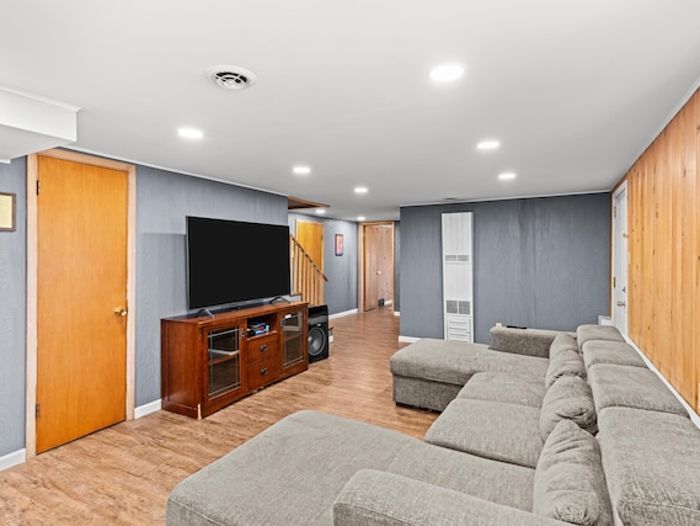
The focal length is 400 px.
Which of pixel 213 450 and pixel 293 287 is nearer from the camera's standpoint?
pixel 213 450

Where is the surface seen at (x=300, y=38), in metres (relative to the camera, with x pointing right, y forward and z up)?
(-0.19, 1.52, 0.84)

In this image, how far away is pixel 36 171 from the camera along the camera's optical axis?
290 cm

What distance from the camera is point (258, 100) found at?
7.02 ft

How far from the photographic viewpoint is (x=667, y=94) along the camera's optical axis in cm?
208

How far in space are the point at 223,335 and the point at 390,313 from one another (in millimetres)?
6153

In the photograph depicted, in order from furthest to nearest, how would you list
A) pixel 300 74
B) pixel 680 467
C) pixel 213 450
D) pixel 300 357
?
pixel 300 357 > pixel 213 450 > pixel 300 74 > pixel 680 467

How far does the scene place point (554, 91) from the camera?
80.4 inches

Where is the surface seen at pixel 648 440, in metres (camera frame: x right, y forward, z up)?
(1.02, 1.39, -0.61)

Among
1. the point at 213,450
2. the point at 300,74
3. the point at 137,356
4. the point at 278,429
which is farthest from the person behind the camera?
the point at 137,356

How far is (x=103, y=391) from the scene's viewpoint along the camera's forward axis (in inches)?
132

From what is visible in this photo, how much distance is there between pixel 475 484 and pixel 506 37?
177 centimetres

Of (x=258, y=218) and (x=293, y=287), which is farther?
(x=293, y=287)

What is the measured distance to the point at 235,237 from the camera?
14.0 feet

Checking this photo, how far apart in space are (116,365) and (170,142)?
1.94 metres

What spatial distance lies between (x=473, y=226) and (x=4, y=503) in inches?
221

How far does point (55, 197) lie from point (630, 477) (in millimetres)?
3701

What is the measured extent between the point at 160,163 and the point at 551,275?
494cm

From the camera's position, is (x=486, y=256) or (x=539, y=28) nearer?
(x=539, y=28)

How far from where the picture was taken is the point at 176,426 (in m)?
3.38

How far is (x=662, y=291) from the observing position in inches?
96.5

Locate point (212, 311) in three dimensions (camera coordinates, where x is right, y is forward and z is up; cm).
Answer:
(-144, 422, -50)

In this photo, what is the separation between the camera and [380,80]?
191 cm
